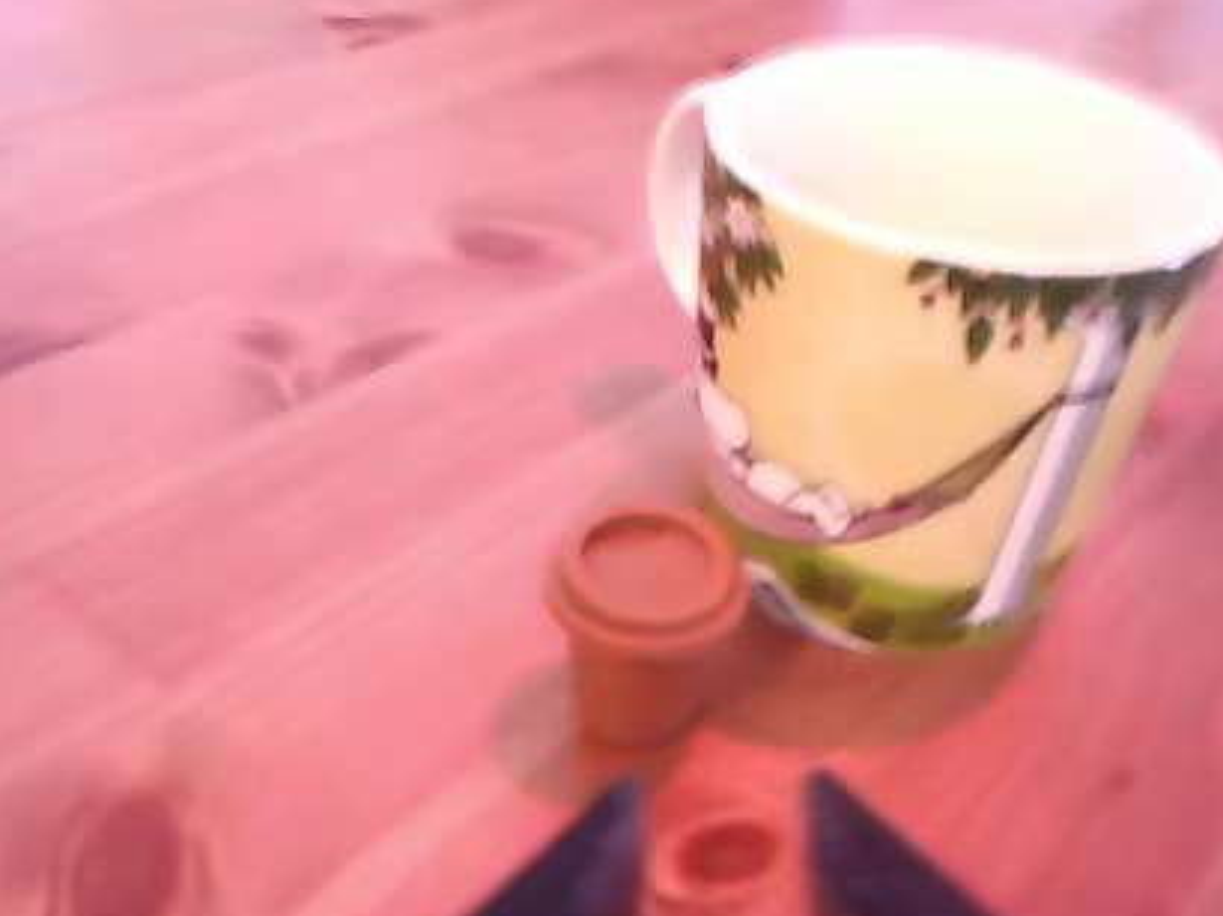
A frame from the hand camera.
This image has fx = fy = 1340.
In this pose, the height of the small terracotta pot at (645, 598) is 0.03 meters.
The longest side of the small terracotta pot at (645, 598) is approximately 0.04 meters.
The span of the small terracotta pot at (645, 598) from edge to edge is 0.03 meters.
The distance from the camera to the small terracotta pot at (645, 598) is 0.20 meters.
